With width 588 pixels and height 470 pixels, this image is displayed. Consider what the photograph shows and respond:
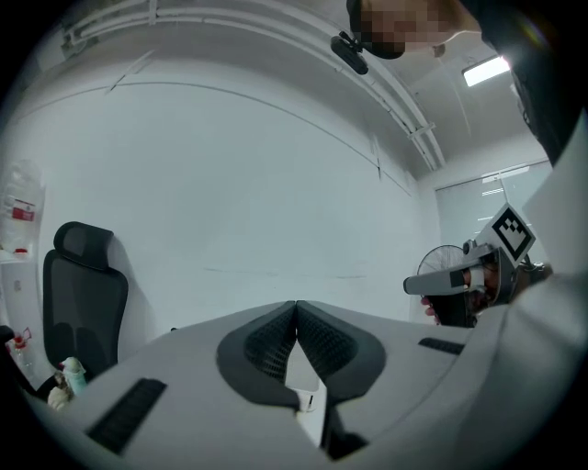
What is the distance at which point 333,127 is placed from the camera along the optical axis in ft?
3.36

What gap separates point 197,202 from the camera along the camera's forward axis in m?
0.53

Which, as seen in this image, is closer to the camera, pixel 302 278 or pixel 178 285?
pixel 178 285

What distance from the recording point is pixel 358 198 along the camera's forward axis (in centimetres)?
101.6

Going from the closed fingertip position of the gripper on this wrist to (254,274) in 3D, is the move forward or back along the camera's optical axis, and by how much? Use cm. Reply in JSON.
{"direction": "forward", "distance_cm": 50.0}

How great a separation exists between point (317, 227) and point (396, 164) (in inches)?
69.78

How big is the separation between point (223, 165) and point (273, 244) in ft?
1.52

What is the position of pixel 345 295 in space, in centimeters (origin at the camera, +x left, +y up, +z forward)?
(-34.3, -40.6, 85.3)

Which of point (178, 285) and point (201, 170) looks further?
point (201, 170)

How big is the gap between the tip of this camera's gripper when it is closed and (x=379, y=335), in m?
0.07

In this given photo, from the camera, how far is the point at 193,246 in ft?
1.66

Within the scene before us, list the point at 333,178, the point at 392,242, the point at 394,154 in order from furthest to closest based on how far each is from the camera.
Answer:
the point at 394,154
the point at 392,242
the point at 333,178

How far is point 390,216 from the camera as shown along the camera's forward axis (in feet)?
4.06

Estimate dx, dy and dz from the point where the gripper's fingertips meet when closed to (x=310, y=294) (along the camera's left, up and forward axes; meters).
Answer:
(-0.078, -0.278, 0.620)

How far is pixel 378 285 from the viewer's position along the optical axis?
1.03m

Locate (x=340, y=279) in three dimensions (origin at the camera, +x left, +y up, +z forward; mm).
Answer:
(-295, -290, 845)

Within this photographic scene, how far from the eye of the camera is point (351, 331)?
2.38 inches

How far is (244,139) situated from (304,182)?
42.1 cm

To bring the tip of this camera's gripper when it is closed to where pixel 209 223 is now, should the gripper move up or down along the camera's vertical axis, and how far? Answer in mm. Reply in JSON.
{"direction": "up", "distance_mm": 102}

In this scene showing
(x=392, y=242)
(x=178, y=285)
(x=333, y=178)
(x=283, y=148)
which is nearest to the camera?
(x=178, y=285)

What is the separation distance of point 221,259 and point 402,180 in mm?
2274

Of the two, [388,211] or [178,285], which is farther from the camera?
[388,211]

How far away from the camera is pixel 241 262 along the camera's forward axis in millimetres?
591

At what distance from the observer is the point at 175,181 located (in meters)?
0.48

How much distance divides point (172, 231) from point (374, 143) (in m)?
1.98

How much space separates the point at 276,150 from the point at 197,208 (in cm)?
53.6

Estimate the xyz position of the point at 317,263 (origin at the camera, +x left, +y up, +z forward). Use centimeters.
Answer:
(-13.0, -16.8, 77.5)
